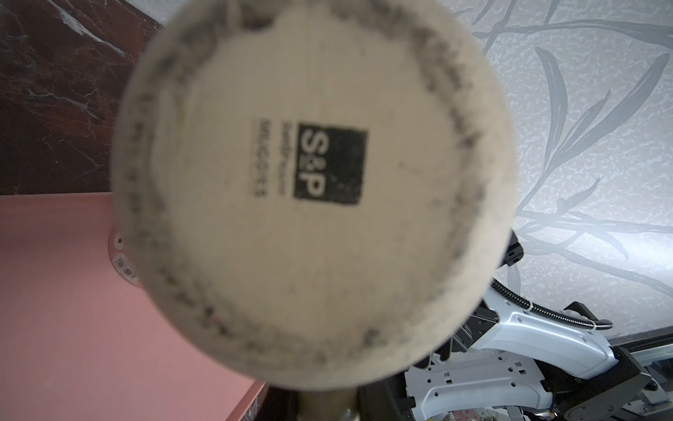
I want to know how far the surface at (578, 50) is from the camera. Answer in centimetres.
55

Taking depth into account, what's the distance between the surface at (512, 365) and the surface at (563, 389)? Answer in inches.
2

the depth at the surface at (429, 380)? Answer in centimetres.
37

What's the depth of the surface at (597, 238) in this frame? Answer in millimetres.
570

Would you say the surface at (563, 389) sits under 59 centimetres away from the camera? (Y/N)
Y.

